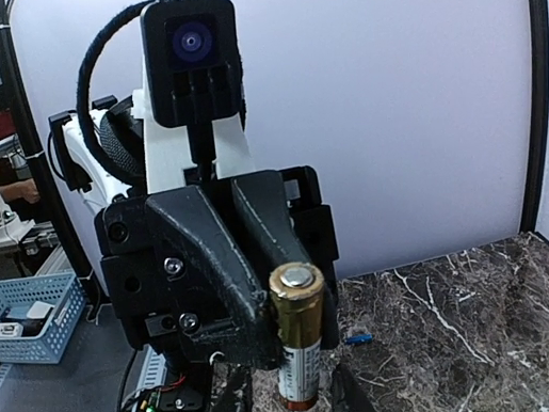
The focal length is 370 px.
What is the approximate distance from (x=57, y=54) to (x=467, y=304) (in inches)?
33.29

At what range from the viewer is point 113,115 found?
0.204 m

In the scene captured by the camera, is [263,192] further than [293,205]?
No

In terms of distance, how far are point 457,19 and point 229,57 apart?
1.998ft

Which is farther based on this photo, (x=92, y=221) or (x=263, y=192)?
(x=92, y=221)

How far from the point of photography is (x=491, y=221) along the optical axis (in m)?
0.732

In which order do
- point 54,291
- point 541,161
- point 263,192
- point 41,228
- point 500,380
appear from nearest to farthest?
1. point 263,192
2. point 500,380
3. point 541,161
4. point 54,291
5. point 41,228

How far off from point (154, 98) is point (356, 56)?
1.716 ft

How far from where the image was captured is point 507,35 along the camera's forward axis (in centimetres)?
55.9

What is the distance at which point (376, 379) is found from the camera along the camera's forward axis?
1.576 feet

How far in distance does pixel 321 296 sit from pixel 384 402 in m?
0.469

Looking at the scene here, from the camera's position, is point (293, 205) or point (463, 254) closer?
point (293, 205)

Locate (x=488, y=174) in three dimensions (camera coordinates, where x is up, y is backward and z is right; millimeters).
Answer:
(65, -684, 456)

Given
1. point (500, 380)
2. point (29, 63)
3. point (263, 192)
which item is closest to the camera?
point (263, 192)

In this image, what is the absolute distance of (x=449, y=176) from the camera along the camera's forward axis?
2.228 feet

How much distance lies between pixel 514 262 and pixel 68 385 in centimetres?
88.3

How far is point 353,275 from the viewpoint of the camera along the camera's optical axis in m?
0.754

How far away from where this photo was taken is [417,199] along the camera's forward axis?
2.272ft

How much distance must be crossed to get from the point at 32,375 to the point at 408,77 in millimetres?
911

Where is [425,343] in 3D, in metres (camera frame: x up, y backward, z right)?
(-0.218, -0.516, 0.237)

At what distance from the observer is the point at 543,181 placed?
663 mm

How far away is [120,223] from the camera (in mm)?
135

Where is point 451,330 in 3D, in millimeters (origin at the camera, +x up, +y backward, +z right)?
(-204, -524, 285)
